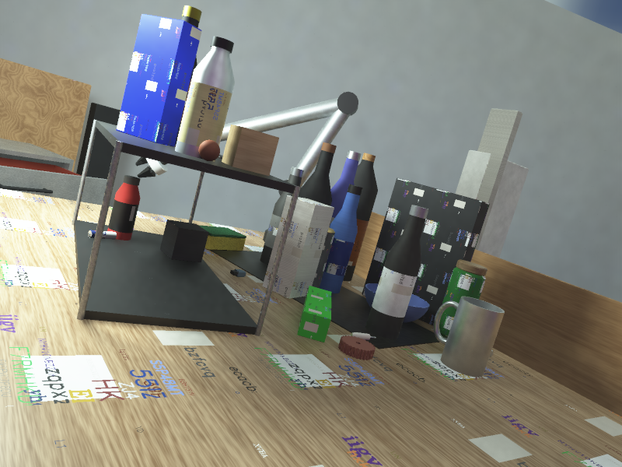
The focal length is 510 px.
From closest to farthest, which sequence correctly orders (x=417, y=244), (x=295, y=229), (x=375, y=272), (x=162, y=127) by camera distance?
(x=162, y=127) → (x=417, y=244) → (x=295, y=229) → (x=375, y=272)

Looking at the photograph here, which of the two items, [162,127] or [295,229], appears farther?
[295,229]

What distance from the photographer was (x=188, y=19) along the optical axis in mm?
859

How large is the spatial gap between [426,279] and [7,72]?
84.84 inches

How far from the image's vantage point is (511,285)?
1.286 meters

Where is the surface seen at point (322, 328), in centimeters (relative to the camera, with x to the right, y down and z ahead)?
(1.7, 14.2, 76.4)

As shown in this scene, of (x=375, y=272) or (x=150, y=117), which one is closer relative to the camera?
(x=150, y=117)

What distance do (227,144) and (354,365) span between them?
14.72 inches

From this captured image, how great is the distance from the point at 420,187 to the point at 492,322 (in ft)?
1.229

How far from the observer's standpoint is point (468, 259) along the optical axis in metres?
1.055

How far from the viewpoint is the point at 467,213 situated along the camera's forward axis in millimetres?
1023

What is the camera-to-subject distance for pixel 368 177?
121.5 cm

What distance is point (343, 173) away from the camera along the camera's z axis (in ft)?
3.739

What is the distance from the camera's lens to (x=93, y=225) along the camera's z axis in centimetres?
104.6

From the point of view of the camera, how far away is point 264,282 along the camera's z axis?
977 mm

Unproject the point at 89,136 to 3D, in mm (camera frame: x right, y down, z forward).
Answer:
(-1105, -482, 2531)

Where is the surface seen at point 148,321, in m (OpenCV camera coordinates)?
(-0.209, 0.114, 0.655)

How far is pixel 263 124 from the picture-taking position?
142.7 centimetres

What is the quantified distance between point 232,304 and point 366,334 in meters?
0.223

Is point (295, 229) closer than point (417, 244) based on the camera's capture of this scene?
No

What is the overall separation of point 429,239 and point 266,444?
2.266 ft

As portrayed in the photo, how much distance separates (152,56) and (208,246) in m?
0.476

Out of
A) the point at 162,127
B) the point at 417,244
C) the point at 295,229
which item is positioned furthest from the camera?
the point at 295,229
